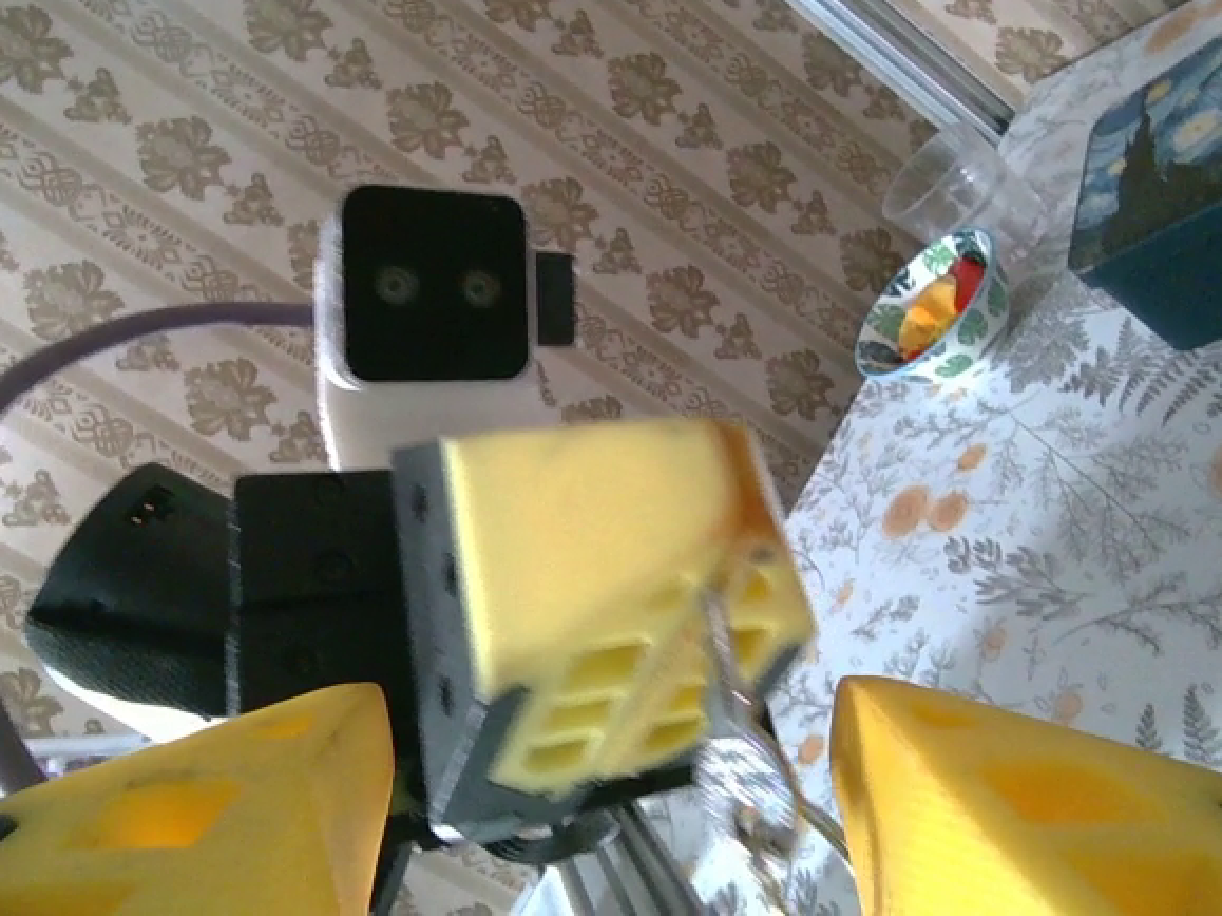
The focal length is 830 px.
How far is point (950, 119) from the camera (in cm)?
79.6
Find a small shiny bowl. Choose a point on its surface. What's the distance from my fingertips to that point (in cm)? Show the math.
Where the fingertips would meet: at (608, 721), depth: about 9.4 cm
Small shiny bowl: at (955, 357), depth: about 53.0 cm
Ahead = object depth - fingertip depth = 53.0 - 9.4 = 43.6 cm
Right of the fingertips: about 22.8 cm
Down from the fingertips: about -6.8 cm
Straight-line distance = sqrt(ahead^2 + right^2 + down^2) = sqrt(43.6^2 + 22.8^2 + (-6.8)^2) = 49.7 cm
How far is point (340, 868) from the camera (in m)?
0.078
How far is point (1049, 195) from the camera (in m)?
0.610
